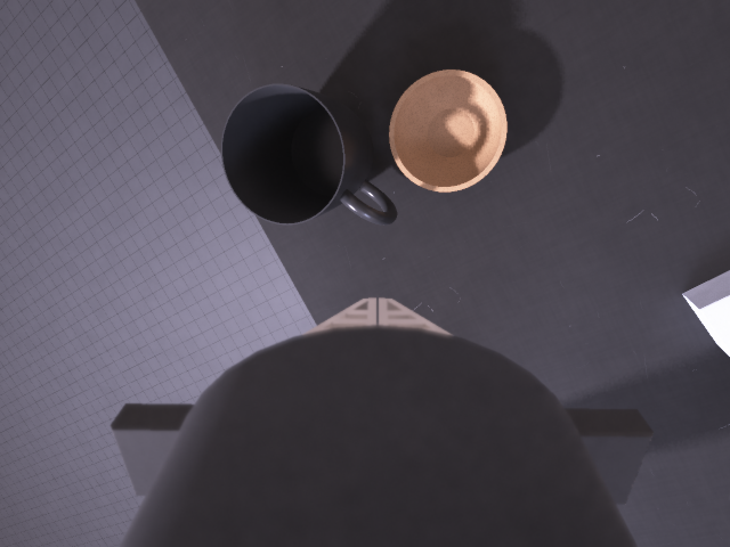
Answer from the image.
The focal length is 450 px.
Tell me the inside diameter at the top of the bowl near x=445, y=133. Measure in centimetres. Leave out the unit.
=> 8
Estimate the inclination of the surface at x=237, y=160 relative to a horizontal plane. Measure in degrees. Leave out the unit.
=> 89
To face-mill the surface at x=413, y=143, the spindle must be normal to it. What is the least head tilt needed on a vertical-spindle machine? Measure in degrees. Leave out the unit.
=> 44
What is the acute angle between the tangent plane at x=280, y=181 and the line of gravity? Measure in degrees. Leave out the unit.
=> 7
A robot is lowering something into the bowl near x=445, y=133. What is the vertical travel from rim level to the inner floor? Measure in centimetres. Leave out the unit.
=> 3
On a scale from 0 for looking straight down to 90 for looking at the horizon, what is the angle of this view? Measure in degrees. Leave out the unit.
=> 24
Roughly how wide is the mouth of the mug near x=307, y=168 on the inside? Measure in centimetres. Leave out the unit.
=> 9
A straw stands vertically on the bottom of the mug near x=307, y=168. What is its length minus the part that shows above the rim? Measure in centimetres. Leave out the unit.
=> 9
